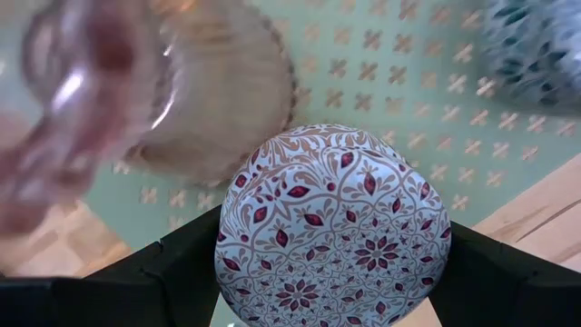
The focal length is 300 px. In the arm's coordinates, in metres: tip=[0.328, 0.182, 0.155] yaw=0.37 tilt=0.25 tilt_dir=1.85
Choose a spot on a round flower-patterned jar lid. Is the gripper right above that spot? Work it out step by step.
Round flower-patterned jar lid: at (333, 244)
Spot straight below the gripper: (320, 217)
Error right in the picture ≈ -0.002 m
Error up in the picture ≈ 0.004 m
Picture right, in the arm's axes = (cos(yaw), sin(yaw)) = (cos(0.37), sin(0.37)) = (0.932, 0.362)
Picture up, in the arm's axes = (-sin(yaw), cos(yaw)) = (-0.362, 0.932)
Move = error right × picture right + error up × picture up = -0.002 × (0.932, 0.362) + 0.004 × (-0.362, 0.932) = (-0.003, 0.003) m
New position = tip + move = (0.328, 0.182) + (-0.003, 0.003) = (0.325, 0.185) m
Distance to move = √((-0.003)² + 0.003²) = 0.004 m
Lined up (within 0.02 m)? 0.004 < 0.02, so yes
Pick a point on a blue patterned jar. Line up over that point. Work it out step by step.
Blue patterned jar: at (531, 26)
Spot straight below the gripper: (320, 217)
Error right in the picture ≈ 0.052 m
Error up in the picture ≈ 0.058 m
Picture right, in the arm's axes = (cos(yaw), sin(yaw)) = (cos(0.37), sin(0.37)) = (0.932, 0.362)
Picture up, in the arm's axes = (-sin(yaw), cos(yaw)) = (-0.362, 0.932)
Move = error right × picture right + error up × picture up = 0.052 × (0.932, 0.362) + 0.058 × (-0.362, 0.932) = (0.027, 0.073) m
New position = tip + move = (0.328, 0.182) + (0.027, 0.073) = (0.355, 0.255) m
Distance to move = √(0.027² + 0.073²) = 0.078 m
Lined up before the move (within 0.02 m)? 0.078 ≥ 0.02, so no
